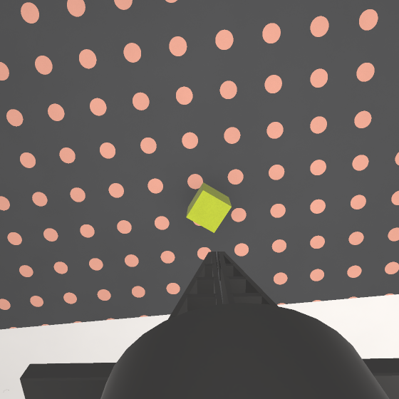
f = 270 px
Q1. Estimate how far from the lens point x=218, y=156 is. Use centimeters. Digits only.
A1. 21.0

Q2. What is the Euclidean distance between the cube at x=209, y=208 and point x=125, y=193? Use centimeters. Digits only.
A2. 7.3

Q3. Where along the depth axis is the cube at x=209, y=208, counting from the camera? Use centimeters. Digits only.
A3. 19.6

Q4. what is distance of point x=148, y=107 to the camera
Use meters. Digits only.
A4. 0.200

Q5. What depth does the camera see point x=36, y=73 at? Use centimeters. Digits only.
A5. 19.4

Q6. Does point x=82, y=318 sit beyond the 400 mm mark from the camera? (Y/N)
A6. N

